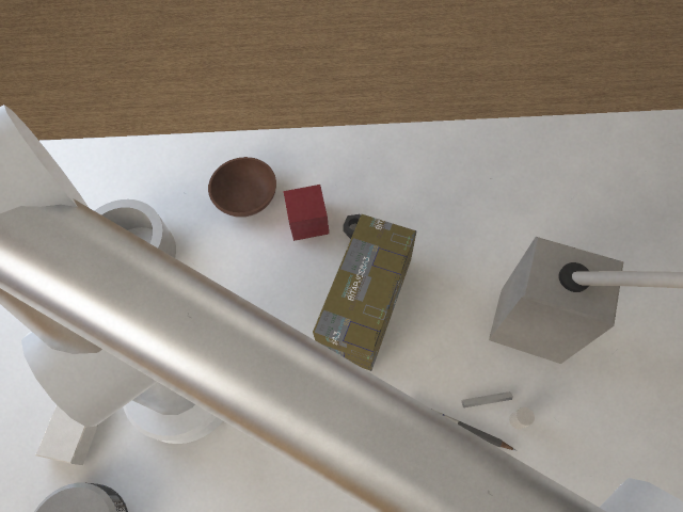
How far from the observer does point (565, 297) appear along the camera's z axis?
44.7 cm

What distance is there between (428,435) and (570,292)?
0.769 ft

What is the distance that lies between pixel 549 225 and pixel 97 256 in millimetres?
515

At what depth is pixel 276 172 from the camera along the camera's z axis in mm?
673

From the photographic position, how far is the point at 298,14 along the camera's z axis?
1886 mm

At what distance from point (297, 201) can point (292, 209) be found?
1.2cm

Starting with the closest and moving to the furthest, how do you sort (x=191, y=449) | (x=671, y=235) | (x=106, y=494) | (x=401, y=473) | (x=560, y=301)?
(x=401, y=473), (x=560, y=301), (x=106, y=494), (x=191, y=449), (x=671, y=235)

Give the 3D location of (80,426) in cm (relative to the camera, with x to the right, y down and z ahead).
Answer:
(-25.9, 16.9, 52.0)

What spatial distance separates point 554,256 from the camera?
0.464 metres

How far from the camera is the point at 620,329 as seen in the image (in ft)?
1.868

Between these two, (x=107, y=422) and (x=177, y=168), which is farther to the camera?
(x=177, y=168)

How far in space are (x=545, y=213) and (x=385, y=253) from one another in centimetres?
23.0

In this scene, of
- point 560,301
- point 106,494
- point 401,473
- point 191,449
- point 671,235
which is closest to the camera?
point 401,473

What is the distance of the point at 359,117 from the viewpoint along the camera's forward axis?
1672mm

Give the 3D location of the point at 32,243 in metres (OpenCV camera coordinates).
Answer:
(-0.163, -0.006, 0.276)

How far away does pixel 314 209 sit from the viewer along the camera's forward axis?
596 mm

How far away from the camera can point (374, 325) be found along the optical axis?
19.80 inches

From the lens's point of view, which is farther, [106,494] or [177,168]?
[177,168]

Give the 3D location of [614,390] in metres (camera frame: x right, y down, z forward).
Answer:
(0.282, 0.139, 0.541)

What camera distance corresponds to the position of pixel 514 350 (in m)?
0.563

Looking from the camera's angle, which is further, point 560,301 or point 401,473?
point 560,301

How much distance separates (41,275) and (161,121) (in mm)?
1546

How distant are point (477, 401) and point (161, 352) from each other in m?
0.363
